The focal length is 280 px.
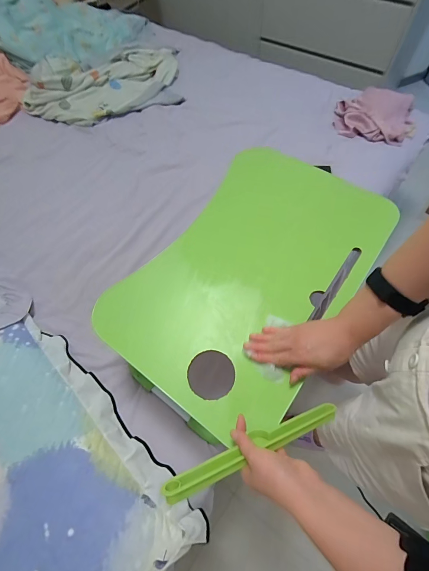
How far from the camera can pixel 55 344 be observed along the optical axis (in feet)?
2.363

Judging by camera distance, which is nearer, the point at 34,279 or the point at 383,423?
the point at 383,423

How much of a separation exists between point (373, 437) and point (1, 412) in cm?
71.2

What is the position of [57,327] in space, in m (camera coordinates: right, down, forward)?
(-0.429, 0.115, 0.760)

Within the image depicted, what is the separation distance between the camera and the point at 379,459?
401mm

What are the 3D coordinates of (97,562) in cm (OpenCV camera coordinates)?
(-20.0, 47.6, 47.8)

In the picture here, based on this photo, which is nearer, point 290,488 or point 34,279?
point 290,488

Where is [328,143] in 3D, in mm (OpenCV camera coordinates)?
(418, -522, 1025)

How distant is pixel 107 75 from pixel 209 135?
0.470 m

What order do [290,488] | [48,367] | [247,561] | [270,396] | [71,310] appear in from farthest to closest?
[247,561], [71,310], [48,367], [270,396], [290,488]

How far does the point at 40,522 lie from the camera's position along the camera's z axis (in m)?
0.508

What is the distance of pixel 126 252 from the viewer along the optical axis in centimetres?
88.2

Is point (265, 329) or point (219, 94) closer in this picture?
point (265, 329)

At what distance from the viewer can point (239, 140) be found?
106.8 centimetres

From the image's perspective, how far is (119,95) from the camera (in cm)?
110.7

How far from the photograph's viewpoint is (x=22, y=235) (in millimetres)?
869

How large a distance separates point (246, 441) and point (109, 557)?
1.197 ft

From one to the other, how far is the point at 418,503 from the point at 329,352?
0.682ft

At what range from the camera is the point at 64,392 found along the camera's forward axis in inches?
25.22

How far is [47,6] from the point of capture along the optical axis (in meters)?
1.237

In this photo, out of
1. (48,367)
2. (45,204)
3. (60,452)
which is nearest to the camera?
(60,452)

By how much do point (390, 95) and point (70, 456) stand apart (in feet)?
4.799

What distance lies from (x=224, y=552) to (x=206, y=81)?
1.869 metres
